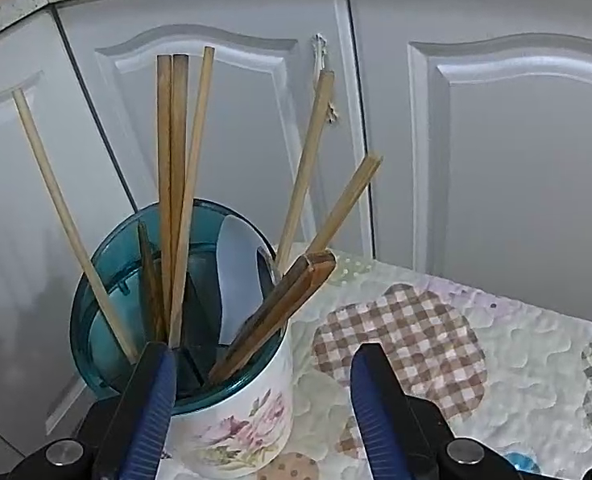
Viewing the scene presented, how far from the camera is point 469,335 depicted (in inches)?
13.66

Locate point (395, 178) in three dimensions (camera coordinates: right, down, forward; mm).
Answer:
(121, -74, 588)

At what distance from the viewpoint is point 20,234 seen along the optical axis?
0.658 meters

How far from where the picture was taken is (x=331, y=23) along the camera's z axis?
1.566ft

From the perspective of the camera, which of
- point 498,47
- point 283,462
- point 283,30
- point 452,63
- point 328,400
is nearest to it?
point 283,462

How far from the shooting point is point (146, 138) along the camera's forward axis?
28.85 inches

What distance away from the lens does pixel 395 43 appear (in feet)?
1.534

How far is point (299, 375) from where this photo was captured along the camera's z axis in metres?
0.350

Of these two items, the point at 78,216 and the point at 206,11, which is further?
the point at 78,216

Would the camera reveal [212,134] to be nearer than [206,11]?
No

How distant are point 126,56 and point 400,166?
0.399m

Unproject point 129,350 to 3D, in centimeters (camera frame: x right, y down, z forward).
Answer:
(-9.9, 6.7, 27.9)

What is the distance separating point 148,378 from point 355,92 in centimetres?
47.4

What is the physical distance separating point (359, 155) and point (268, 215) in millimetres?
198

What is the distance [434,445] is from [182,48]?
0.592 m

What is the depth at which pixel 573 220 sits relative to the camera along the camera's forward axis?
507 mm

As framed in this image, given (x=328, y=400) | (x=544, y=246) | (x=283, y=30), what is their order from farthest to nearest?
(x=544, y=246) > (x=283, y=30) > (x=328, y=400)

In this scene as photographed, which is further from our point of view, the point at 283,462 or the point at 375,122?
the point at 375,122

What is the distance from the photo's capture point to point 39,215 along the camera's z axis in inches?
26.97

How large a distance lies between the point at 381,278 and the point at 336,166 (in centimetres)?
24.4

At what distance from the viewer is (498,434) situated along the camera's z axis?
0.941ft

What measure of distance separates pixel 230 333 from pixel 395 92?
1.117 feet

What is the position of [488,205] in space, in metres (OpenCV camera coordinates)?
(0.226, -0.039, 0.549)
